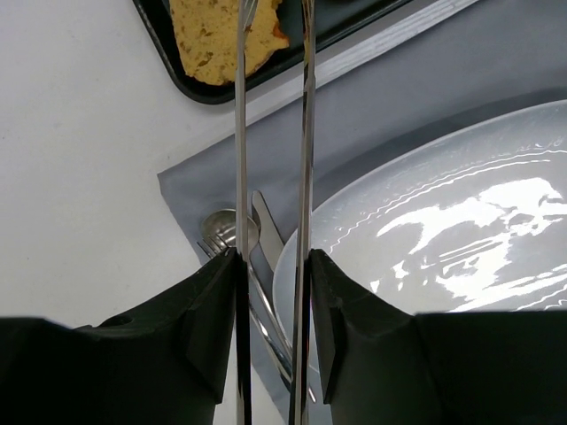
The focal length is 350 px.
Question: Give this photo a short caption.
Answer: Gripper above a table setting

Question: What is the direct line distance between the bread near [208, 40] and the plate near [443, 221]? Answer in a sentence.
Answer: Going straight from the bread near [208, 40] to the plate near [443, 221] covers 22.8 cm.

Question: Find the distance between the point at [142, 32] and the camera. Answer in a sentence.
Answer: Seen from the camera, the point at [142, 32] lies at a depth of 29.1 cm.

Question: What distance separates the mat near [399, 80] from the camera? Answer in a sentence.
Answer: Judging by eye, the mat near [399, 80] is 25.3 cm from the camera.

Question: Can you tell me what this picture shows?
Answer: A gripper with black and metallic fingers is held over a table with a grey mat, a shiny white dish, some metal cutlery and a dark tray holding a piece of yellowish-brown food.

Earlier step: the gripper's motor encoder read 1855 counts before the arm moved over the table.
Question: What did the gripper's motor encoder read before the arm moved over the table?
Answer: The gripper's motor encoder read 1855 counts.

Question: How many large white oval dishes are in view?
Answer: One

